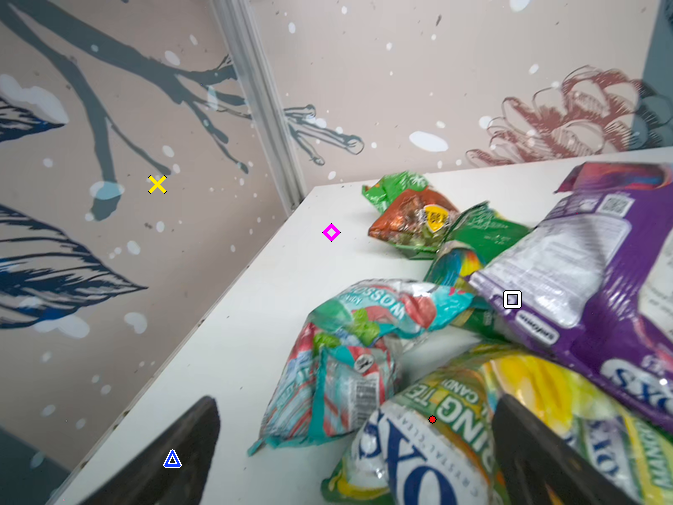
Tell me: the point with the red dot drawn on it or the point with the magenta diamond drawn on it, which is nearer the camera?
point with the red dot drawn on it
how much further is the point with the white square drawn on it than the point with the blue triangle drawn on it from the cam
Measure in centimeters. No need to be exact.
8
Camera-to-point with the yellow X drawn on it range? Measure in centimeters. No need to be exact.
35
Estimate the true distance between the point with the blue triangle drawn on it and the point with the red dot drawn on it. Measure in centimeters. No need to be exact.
9
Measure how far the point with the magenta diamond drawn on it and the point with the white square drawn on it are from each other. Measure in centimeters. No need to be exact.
27
